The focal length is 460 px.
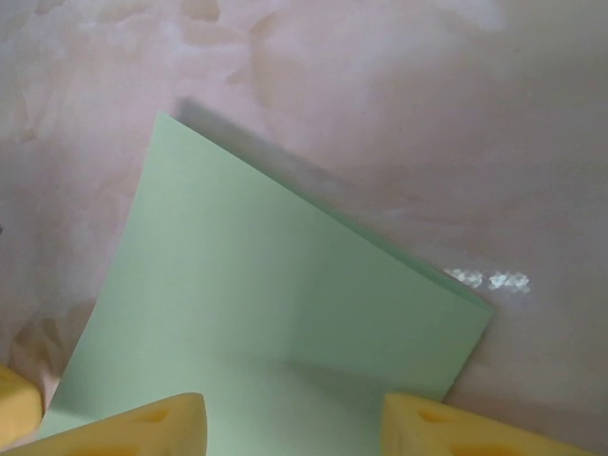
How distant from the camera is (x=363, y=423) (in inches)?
3.76

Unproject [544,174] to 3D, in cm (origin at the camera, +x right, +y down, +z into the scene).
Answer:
(4.2, -0.9, 8.1)

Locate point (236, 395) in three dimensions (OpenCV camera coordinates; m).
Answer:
(-0.017, 0.042, 0.111)

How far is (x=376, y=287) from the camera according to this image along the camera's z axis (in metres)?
0.10

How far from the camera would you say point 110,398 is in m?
0.13

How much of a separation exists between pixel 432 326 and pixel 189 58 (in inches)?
3.64

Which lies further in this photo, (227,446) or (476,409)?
(227,446)

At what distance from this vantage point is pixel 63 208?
15.0cm

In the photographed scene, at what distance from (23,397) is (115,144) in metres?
0.09

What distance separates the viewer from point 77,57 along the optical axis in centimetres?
14.8

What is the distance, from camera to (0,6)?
171 millimetres

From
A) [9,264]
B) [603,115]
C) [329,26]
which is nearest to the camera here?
[603,115]

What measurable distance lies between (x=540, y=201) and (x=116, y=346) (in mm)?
118

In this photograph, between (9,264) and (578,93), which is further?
(9,264)

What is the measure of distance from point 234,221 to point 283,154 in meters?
0.02

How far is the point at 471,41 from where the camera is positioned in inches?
3.46

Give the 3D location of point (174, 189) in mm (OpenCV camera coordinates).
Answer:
(-35, -10, 123)

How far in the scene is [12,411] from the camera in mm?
139

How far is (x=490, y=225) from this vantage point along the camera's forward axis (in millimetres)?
85

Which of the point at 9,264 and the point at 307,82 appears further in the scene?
the point at 9,264

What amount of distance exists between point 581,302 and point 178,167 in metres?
0.10

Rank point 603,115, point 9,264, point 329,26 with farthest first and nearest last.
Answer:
point 9,264, point 329,26, point 603,115
